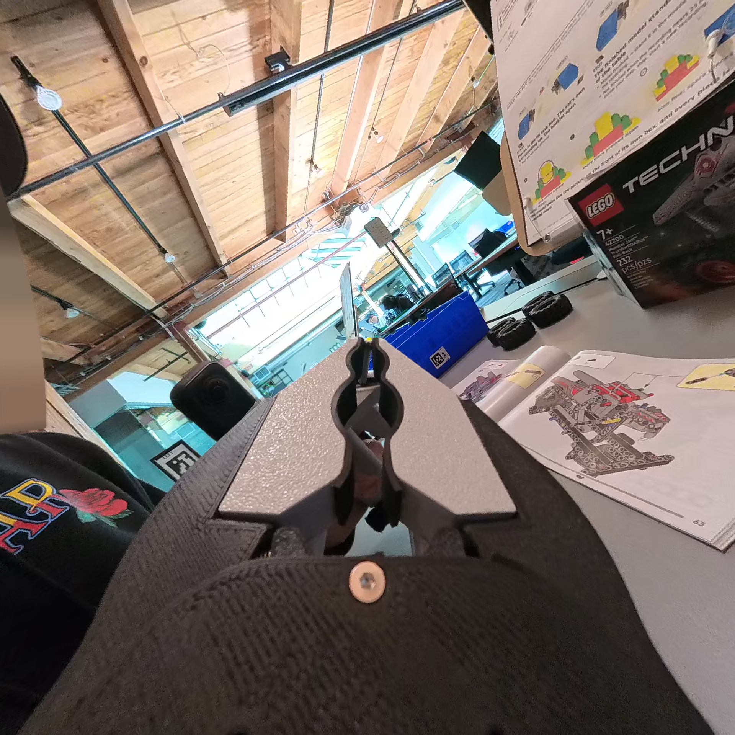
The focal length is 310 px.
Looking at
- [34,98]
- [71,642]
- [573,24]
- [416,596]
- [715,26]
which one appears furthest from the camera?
[34,98]

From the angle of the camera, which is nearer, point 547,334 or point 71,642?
point 71,642

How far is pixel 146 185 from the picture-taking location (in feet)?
10.268

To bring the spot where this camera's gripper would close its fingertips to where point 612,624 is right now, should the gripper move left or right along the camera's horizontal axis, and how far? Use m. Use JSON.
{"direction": "right", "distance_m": 0.039}

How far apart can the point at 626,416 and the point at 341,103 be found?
5.188 m

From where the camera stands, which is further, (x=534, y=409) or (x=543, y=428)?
(x=534, y=409)

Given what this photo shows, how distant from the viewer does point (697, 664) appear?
0.344ft

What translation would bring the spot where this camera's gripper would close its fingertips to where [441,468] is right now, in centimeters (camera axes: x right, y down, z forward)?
(1.7, 3.8, -8.0)

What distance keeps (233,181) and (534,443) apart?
467.7 centimetres

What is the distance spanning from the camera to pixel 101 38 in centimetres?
200.1

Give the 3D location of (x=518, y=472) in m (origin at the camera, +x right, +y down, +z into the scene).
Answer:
(0.035, 0.025, 0.072)

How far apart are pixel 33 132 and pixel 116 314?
2.676 m

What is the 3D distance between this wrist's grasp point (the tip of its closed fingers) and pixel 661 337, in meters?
0.276

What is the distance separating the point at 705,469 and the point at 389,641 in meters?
0.200

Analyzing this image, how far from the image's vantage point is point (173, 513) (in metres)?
0.063

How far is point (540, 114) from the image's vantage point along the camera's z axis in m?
0.456

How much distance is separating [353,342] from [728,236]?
12.83 inches

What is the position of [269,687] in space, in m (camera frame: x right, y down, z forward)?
(-0.013, 0.041, 0.040)

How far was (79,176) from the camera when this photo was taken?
2620 mm

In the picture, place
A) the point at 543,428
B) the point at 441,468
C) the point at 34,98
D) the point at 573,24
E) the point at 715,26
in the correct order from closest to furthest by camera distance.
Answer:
the point at 441,468 → the point at 543,428 → the point at 715,26 → the point at 573,24 → the point at 34,98

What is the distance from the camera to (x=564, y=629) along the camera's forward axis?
45 millimetres

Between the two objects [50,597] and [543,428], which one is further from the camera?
[543,428]

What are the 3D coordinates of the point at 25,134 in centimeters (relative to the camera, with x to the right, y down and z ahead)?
(-236.4, -161.2, 213.4)

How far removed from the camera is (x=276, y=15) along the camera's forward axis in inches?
98.94

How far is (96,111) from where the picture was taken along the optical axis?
7.583 feet

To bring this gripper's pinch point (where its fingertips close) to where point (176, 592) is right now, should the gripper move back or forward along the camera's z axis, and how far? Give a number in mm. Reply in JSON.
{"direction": "back", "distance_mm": 101}

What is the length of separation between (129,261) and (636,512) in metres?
4.940
